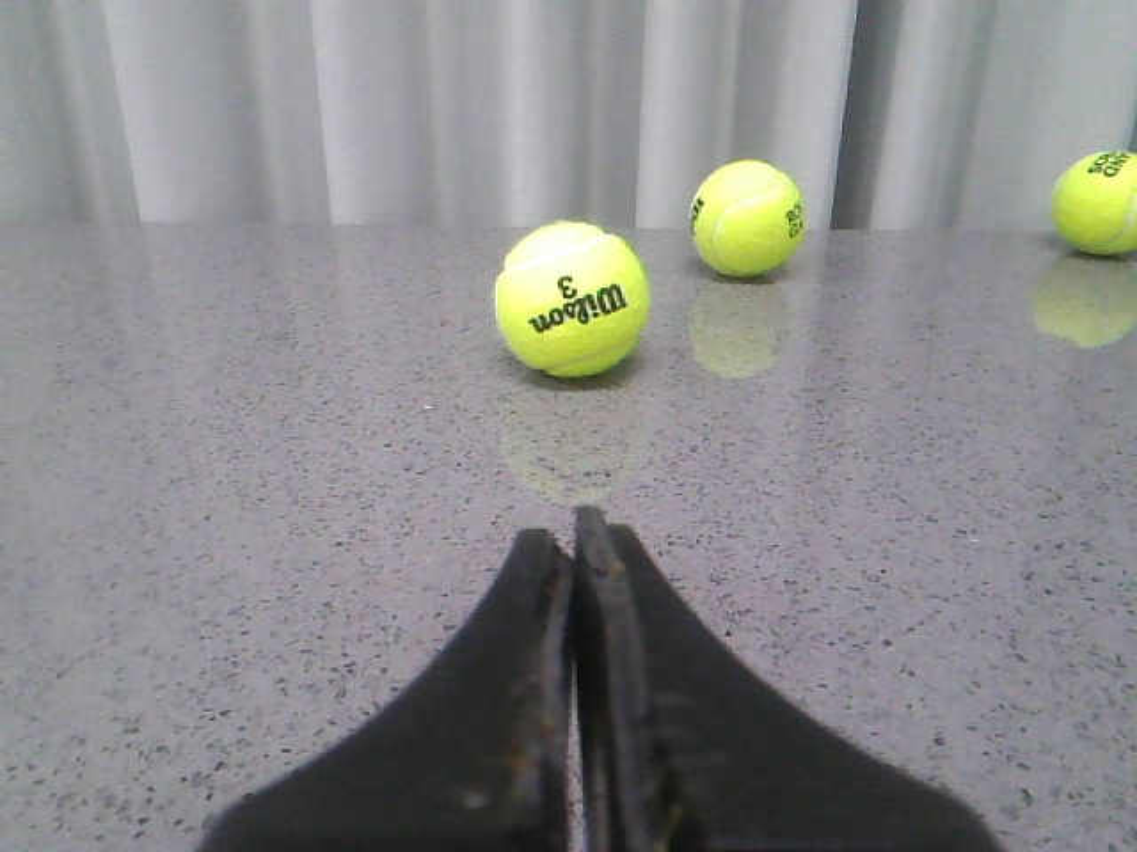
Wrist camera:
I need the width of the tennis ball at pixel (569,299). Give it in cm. Approximately 6.3 cm.
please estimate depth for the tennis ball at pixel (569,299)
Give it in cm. Approximately 34.5 cm.
